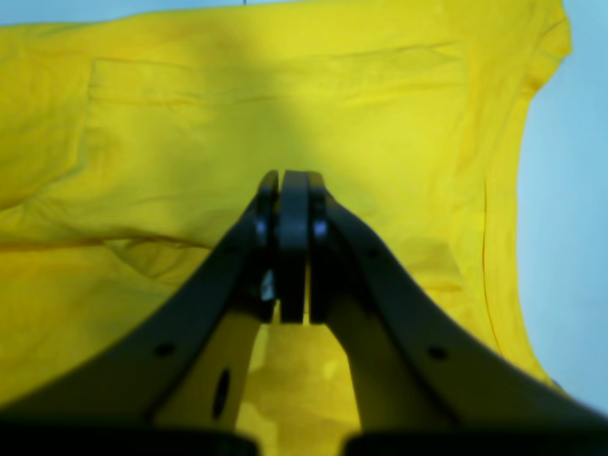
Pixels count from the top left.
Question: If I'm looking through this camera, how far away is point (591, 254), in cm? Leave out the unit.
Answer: 18.8

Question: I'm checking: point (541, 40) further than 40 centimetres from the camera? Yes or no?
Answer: No

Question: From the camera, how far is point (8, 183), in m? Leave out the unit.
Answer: 0.196

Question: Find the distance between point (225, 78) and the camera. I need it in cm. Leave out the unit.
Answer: 19.3

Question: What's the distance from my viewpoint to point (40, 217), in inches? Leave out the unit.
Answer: 7.1

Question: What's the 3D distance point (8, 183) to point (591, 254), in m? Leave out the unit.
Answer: 0.328

